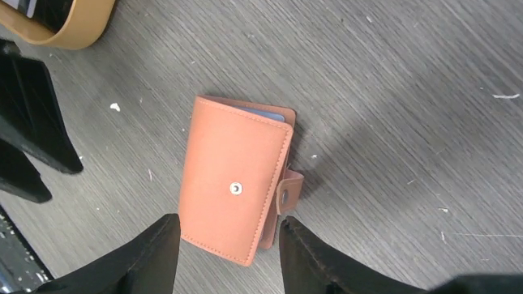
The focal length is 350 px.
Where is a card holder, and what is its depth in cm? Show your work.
Pixel: (239, 185)
Opposite edges: (230, 260), (253, 103)
Span in pixels = sqrt((253 - 230)^2 + (260 - 103)^2) = 159 px
Actual span: about 11.3 cm
Distance = focal length * actual span / span in pixels = 350 * 11.3 / 159 = 24.9 cm
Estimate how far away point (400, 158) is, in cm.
22.1
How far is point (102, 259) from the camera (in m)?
0.10
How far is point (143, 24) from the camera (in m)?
0.27
